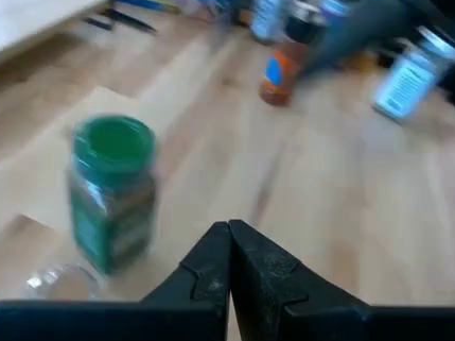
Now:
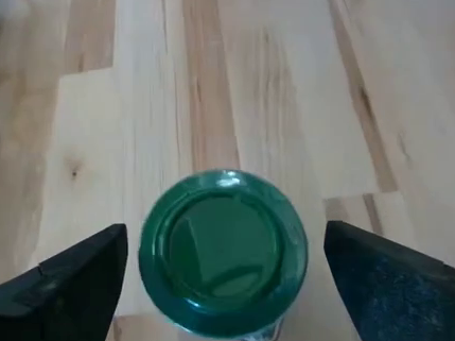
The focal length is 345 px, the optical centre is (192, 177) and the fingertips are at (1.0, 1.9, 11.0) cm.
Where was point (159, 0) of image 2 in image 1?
[186, 85]
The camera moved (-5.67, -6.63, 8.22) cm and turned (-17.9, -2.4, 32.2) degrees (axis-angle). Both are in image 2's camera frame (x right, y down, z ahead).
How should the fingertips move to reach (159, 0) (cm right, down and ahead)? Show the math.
In image 1: (186, 85)
Lens distortion: small
Without the rotation = (186, 85) rotated by (17.9, 2.4, -32.2) degrees = (113, -22)
Parallax in x = 113 - 159 = -46 px
Pixels from centre = 113 - 192 = -79 px
Depth = (focal length * move right - pixels from centre * move ahead) / parallax = (345 * (-5.67) - (-79) * 8.22) / (-46) = (-1956.15 - (-649.38)) / (-46) = -1306.77 / (-46) = 28.4 cm
Right of the camera = (x - centre x) * depth / focal length = (159 - 192) * 28.4 / 345 = -2.7 cm
Down from the camera = (y - centre y) * depth / focal length = (0 - 177) * 28.4 / 345 = -14.6 cm
From the fingertips = (right, down, depth) - fingertips = (-2.7, -14.6, 28.4) - (1.0, 1.9, 11.0) = (-3.7, -16.5, 17.4) cm
Would the fingertips close on that exact spot? no
